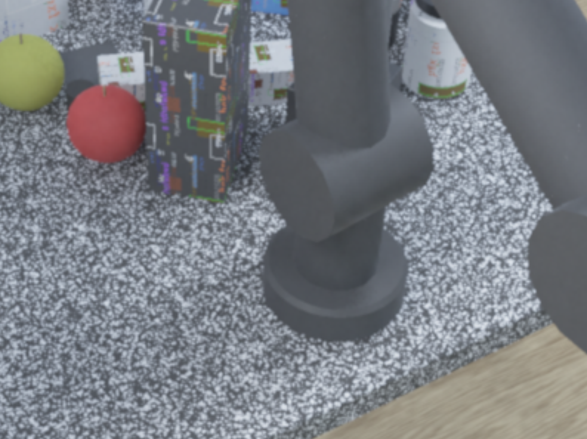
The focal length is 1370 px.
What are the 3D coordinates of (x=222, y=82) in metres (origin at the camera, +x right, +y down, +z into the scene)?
(-0.054, -0.104, 1.043)

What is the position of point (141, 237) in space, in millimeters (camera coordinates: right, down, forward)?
(-123, 14, 1100)

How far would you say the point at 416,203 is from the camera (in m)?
1.144

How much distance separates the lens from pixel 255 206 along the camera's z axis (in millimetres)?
1132

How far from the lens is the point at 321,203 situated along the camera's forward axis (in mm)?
933

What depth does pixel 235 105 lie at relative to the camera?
3.637ft

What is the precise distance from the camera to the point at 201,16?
1.025 meters

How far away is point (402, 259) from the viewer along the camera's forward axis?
41.25 inches

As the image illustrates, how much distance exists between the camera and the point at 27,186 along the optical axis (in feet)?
3.727

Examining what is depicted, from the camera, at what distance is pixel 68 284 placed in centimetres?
106.0

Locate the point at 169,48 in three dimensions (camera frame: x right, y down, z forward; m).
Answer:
(-0.093, -0.129, 1.030)

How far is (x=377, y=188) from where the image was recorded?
943mm
